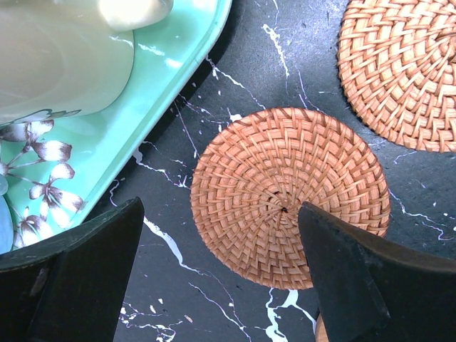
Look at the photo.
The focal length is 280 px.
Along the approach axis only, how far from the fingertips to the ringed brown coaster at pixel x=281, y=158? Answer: 1.3 cm
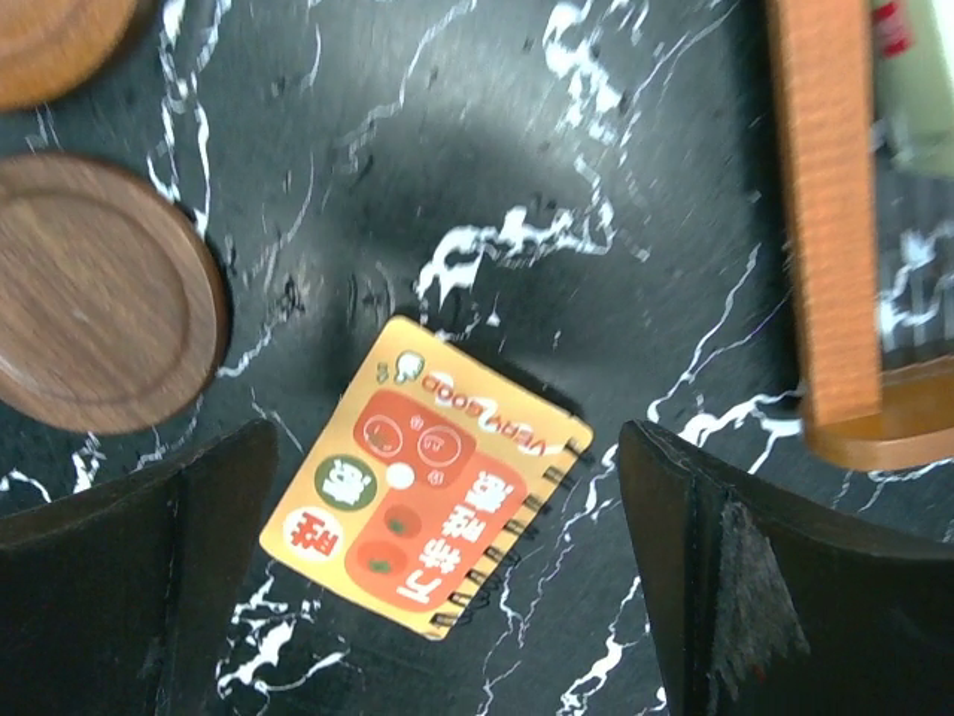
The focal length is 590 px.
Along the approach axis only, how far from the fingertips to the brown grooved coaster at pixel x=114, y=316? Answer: 4.7 cm
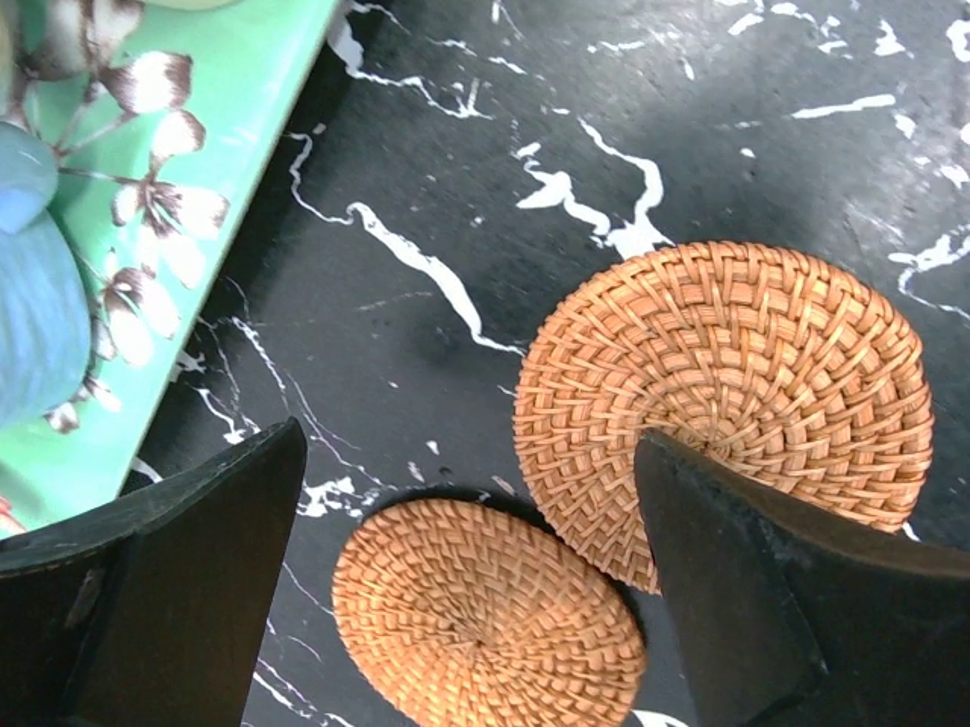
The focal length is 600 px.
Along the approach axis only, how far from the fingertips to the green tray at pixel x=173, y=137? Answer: 7.3 cm
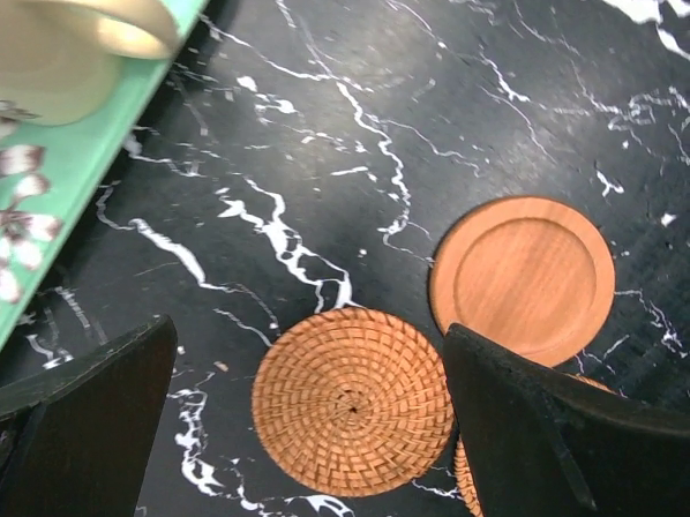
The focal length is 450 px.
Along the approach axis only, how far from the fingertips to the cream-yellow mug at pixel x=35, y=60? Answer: 8.7 cm
